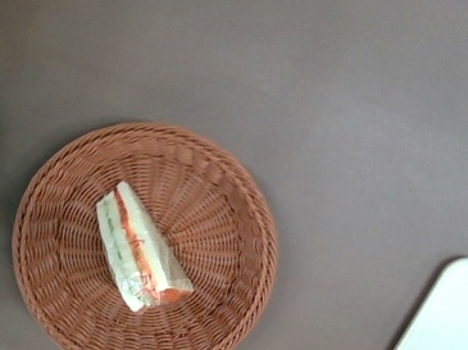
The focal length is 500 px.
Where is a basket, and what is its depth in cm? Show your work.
Location: (227, 177)
Endpoints: (12, 250), (276, 250)
Apparent span = 276 − 12 = 264 px
Physical span ≈ 29.5 cm
Depth = focal length × physical span / apparent span = 500 × 29.5 / 264 = 55.9 cm
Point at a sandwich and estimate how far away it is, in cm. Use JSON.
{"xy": [136, 249], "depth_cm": 51.2}
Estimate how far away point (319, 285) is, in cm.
61.9
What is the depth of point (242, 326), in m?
0.572
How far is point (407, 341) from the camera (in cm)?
63.1
